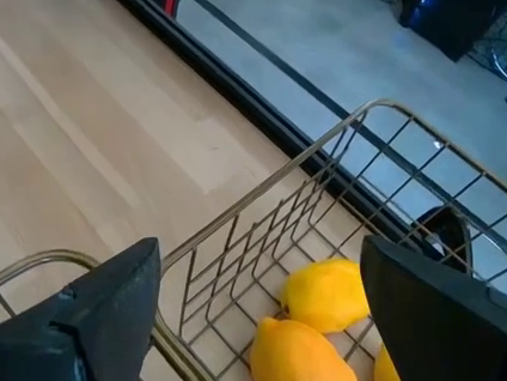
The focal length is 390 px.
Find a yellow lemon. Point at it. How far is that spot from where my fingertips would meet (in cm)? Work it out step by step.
Where the fingertips would meet: at (257, 256), depth ≈ 10.9 cm
Yellow lemon: at (323, 300), depth ≈ 27.1 cm
Forward = object depth − fingertip depth = 27.1 − 10.9 = 16.2 cm
Right of the fingertips ≈ 6.2 cm
Down from the fingertips ≈ 5.8 cm
Distance = √(forward² + right² + down²) = √(16.2² + 6.2² + 5.8²) = 18.3 cm
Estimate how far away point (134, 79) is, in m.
0.40
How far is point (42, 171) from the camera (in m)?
0.32
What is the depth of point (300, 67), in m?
2.00
